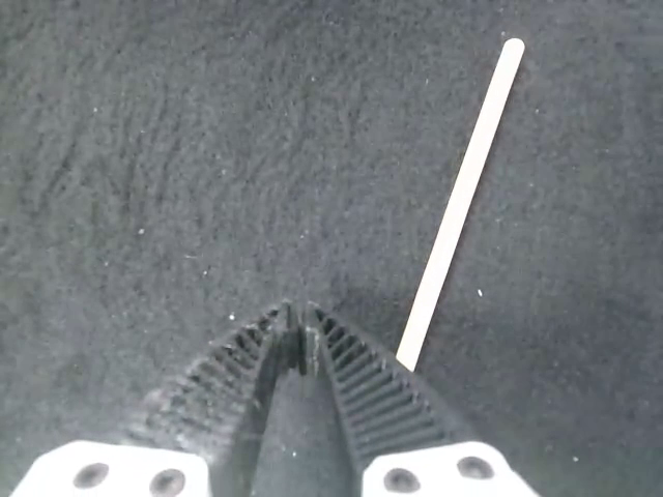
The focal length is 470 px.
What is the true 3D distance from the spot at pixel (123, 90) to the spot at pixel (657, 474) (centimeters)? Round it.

approx. 19 cm

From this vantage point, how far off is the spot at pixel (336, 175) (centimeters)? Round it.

approx. 14 cm

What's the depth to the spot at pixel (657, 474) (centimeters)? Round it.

approx. 13 cm

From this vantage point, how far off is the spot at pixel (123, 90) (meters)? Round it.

approx. 0.14 m

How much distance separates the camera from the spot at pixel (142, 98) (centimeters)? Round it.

approx. 14 cm

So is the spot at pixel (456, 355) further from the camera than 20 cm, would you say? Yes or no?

no

